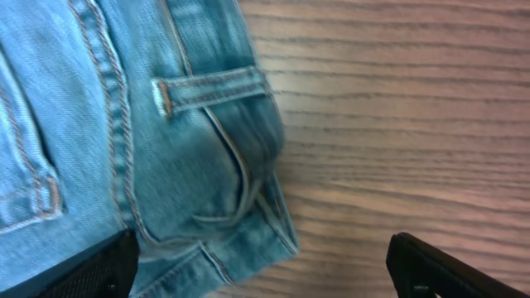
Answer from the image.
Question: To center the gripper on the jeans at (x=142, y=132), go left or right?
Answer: Left, that's it.

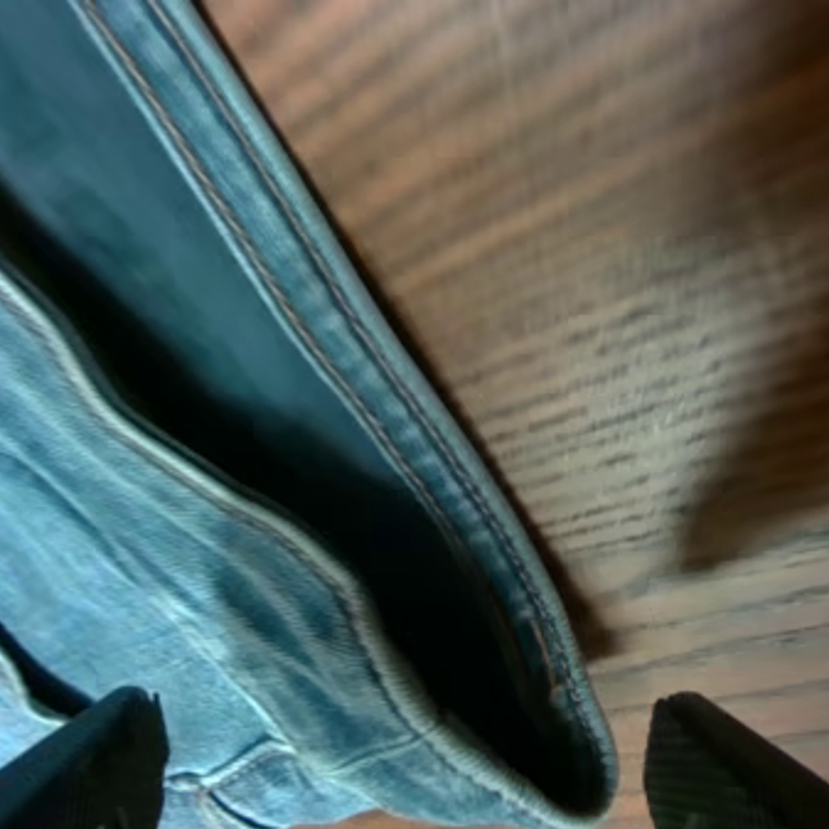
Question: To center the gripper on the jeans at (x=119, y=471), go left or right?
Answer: Left, that's it.

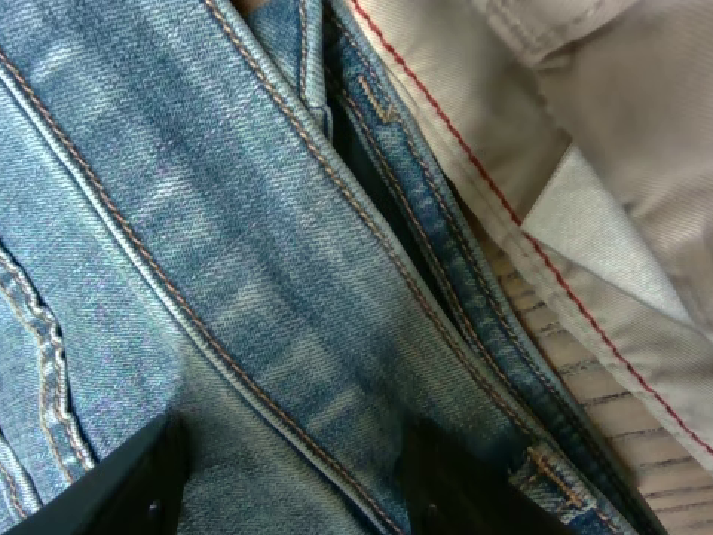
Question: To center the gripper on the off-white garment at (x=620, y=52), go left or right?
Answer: Right, that's it.

